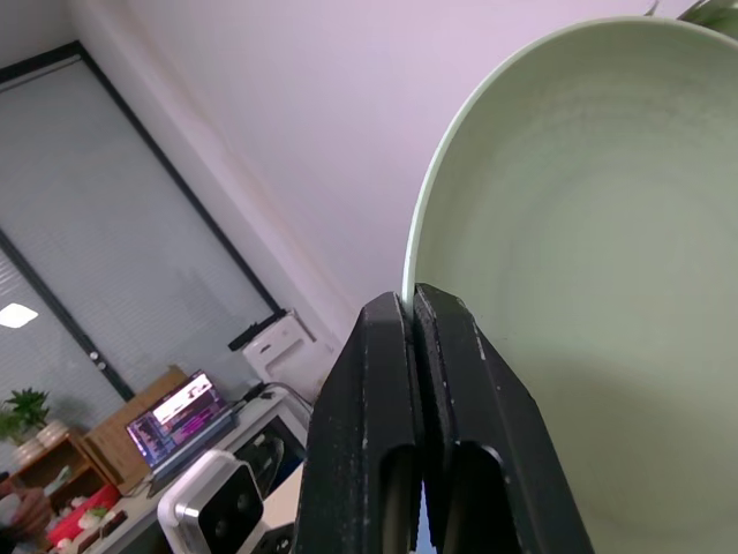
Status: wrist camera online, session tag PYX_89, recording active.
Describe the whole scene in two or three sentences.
A black gripper holds the rim of a pale green, round dish in a tilted view of a room. Behind it are a plain pale wall and large panels with dark frames. At the lower left there is a lit laptop on a cluttered surface, with green plants and other items nearby.
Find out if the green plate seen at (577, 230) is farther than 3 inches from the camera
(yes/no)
yes
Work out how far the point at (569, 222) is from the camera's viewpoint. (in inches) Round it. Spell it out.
five inches
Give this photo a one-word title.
Grasp
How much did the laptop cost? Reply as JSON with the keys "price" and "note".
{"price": null, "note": "The photo can't show what the laptop cost."}
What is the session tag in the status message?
The session tag is PYX_89.
